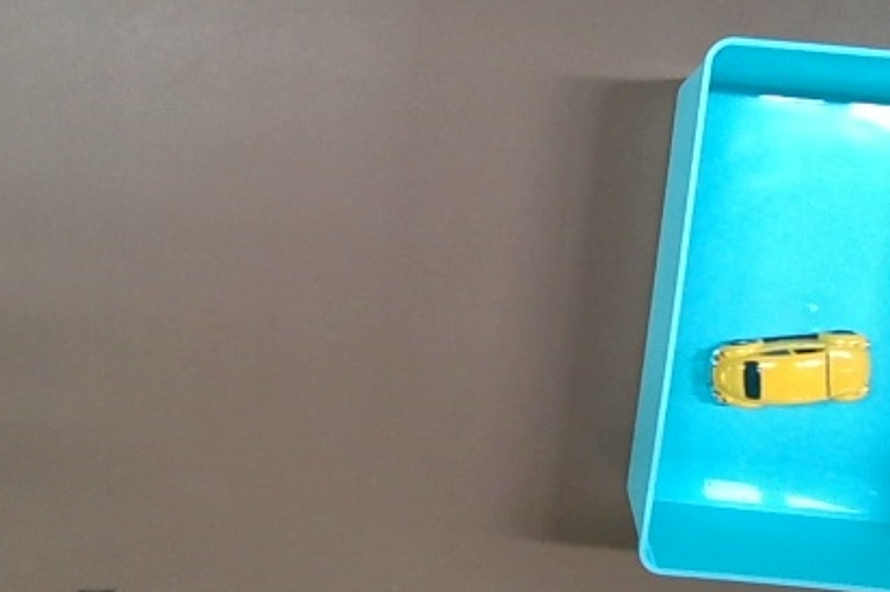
The bin seen at (662, 331) would end up on which side, left or right, if the picture were turned through 180°? left
If this image were projected onto a see-through screen, is the bin seen at (662, 331) on the right or left for viewers on the projector's side? right
